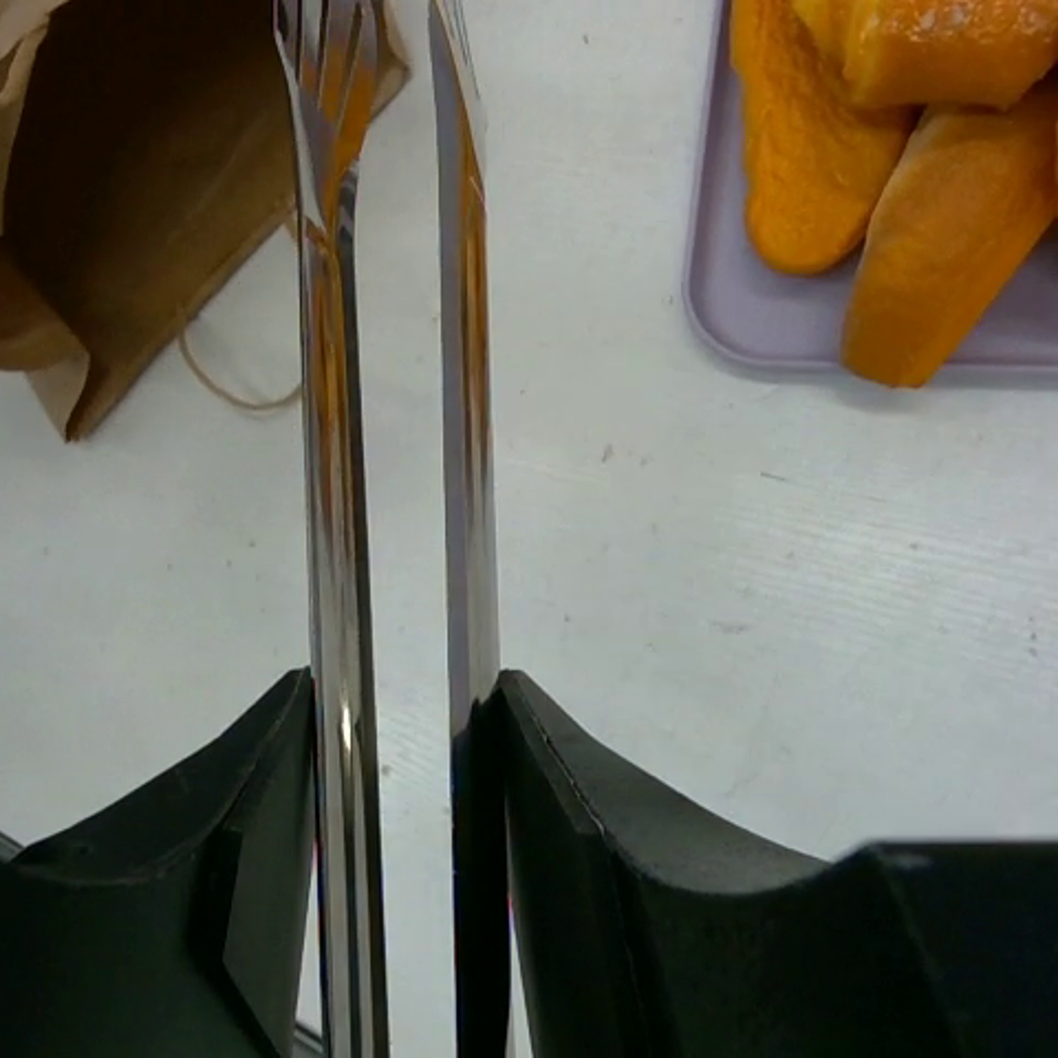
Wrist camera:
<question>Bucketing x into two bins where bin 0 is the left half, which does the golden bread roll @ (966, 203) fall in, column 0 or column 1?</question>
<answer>column 1</answer>
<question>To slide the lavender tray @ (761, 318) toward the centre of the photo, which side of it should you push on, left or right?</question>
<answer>right</answer>
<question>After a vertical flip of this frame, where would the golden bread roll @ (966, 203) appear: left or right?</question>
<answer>right</answer>
